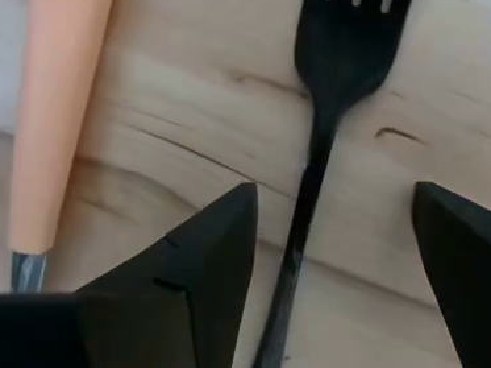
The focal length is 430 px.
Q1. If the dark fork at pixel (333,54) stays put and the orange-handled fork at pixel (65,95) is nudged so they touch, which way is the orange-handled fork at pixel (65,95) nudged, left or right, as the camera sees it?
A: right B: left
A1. A: right

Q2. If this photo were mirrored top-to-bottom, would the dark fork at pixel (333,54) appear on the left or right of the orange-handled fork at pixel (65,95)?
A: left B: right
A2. B: right

